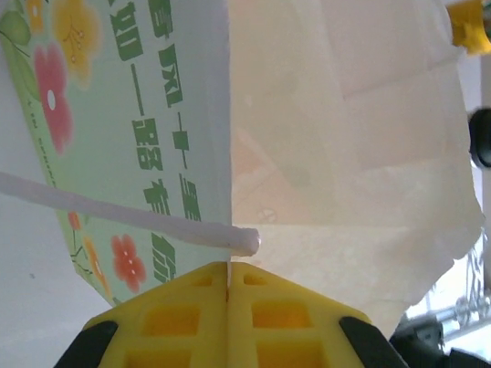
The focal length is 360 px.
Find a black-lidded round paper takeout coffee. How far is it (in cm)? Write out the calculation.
Position in the image: (489, 137)
Opposite edges: (488, 107), (490, 168)
Size in the image = √((490 - 488)² + (168 - 107)²) = 61 px
Real size ≈ 8.9 cm
Distance = focal length × real size / size in the image = 360 × 8.9 / 61 = 52.5 cm
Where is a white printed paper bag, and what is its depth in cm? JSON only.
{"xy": [190, 94], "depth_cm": 9.6}
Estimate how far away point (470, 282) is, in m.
0.676
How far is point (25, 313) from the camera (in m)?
0.321
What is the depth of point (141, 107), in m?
0.118
